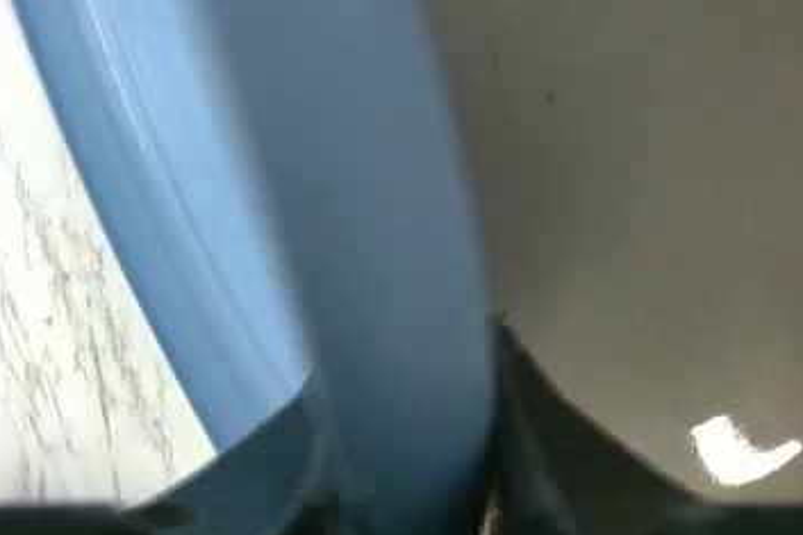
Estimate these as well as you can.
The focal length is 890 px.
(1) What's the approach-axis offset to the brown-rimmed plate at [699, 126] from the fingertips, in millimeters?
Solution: 52
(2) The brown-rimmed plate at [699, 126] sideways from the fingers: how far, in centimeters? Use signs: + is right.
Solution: +5.5
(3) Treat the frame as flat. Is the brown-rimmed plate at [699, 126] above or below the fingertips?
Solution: above
